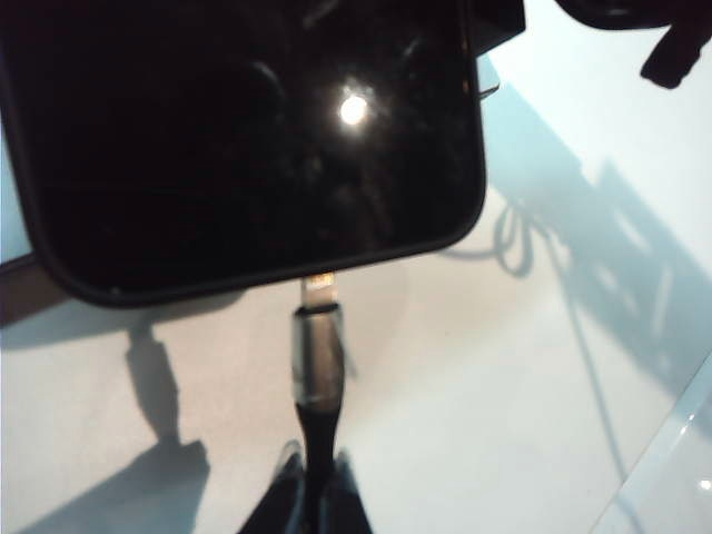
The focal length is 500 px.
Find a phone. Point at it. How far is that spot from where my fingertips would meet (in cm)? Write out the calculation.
Where the fingertips would meet: pixel (316, 470), depth ≈ 9.5 cm
Phone: pixel (239, 134), depth ≈ 8.0 cm
Ahead = object depth - fingertip depth = 8.0 - 9.5 = -1.5 cm
Right of the fingertips ≈ -1.1 cm
Down from the fingertips ≈ -5.9 cm
Distance = √(ahead² + right² + down²) = √((-1.5)² + (-1.1)² + (-5.9)²) = 6.2 cm
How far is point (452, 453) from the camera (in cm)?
19.7
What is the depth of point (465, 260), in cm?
22.7
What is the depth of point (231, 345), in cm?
16.4
